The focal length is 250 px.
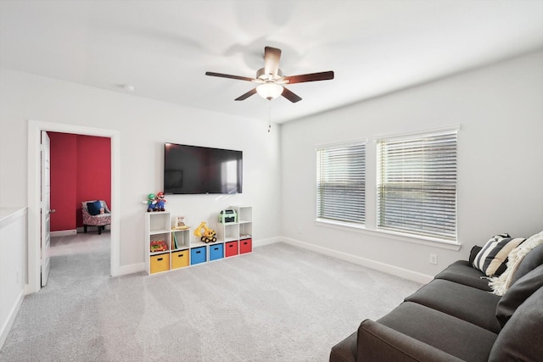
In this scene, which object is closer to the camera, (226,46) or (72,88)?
(226,46)

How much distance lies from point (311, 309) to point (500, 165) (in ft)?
8.37

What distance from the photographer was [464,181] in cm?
296

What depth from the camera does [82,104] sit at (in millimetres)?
3344

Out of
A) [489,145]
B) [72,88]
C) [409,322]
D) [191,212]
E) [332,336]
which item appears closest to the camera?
[409,322]

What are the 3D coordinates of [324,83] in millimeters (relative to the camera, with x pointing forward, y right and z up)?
(3260, 690, 1269)

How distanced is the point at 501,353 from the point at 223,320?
81.8 inches

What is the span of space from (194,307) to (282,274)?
52.8 inches

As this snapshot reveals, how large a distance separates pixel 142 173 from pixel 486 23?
4.28m

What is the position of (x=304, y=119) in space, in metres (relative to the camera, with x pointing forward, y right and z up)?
(4.99, 0.65, 1.22)

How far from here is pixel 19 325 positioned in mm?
2291

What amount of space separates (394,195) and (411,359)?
9.47 ft

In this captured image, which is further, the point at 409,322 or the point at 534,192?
the point at 534,192

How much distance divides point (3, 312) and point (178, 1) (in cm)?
291

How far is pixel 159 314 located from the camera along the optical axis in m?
2.51

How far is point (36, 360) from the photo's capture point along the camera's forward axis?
73.0 inches

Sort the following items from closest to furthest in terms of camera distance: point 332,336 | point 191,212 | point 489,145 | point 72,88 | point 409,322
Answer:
point 409,322
point 332,336
point 489,145
point 72,88
point 191,212

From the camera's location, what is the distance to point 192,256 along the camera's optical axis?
157 inches

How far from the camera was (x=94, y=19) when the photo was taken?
2.04m

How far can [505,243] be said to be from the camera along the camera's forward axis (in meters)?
2.24

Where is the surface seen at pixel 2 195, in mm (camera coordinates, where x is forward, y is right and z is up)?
(2855, -3069, -164)

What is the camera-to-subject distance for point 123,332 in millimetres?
2193

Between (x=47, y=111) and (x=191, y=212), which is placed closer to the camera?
(x=47, y=111)
